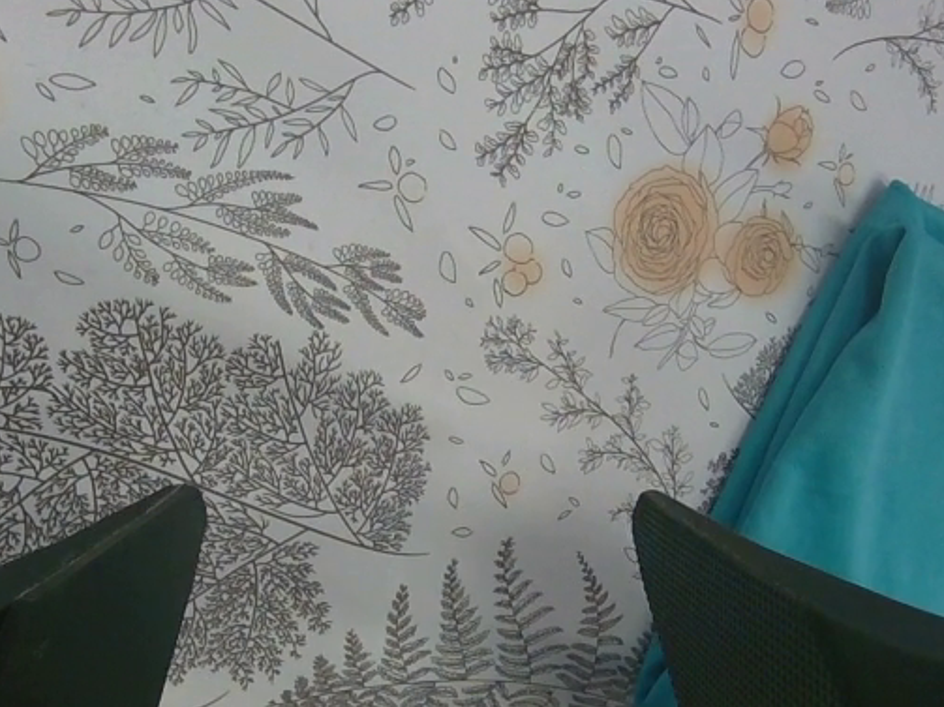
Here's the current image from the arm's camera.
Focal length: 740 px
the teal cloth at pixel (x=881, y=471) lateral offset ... right by 15.8 centimeters
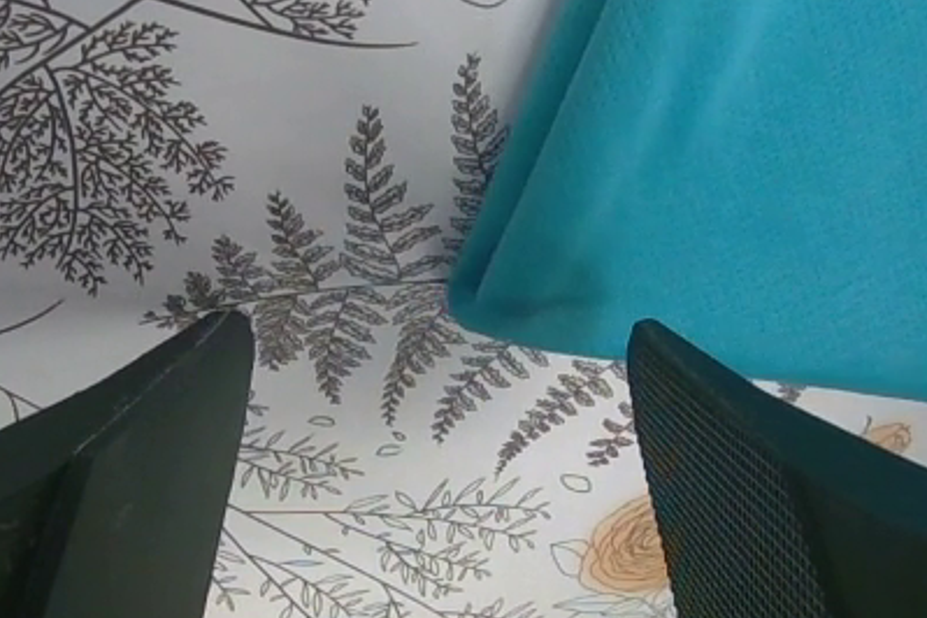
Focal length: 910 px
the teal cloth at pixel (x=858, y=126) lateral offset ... right by 7.3 centimeters
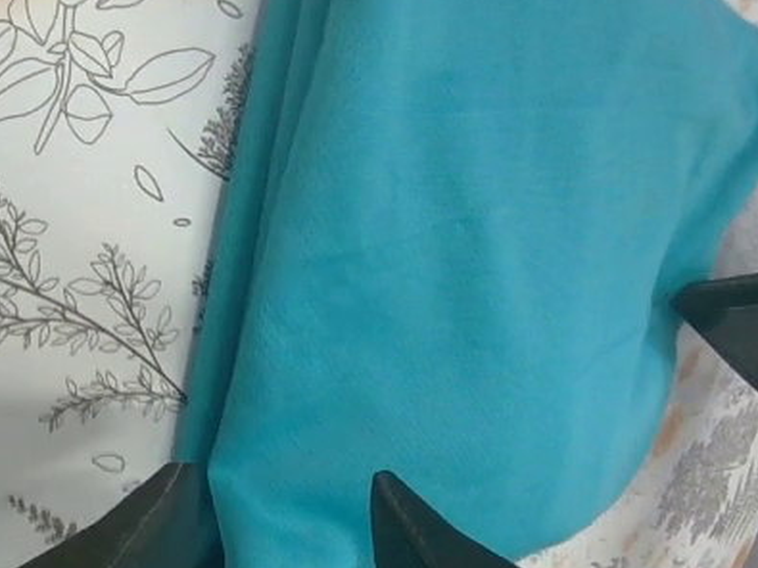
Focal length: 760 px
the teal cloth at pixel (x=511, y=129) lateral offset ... right by 5.3 centimeters
